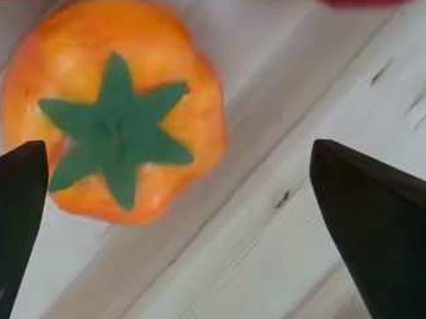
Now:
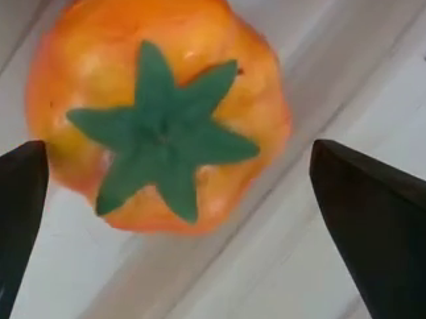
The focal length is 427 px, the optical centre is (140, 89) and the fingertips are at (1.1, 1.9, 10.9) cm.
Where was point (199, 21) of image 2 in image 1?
[161, 43]
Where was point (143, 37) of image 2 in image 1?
[113, 48]
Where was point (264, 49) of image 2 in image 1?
[210, 76]
